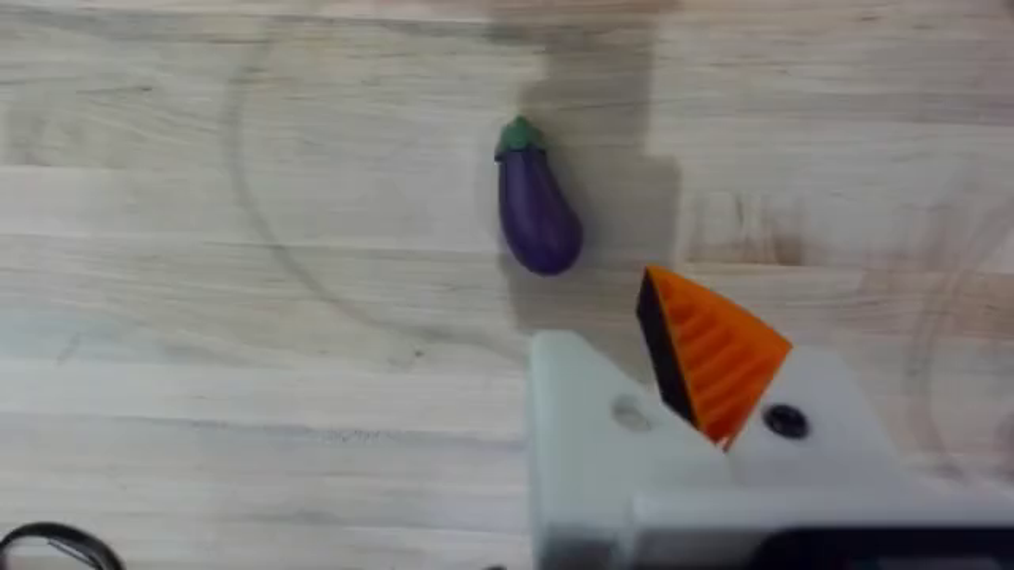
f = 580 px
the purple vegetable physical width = 38 mm
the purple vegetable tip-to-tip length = 87 mm
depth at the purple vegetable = 331 mm
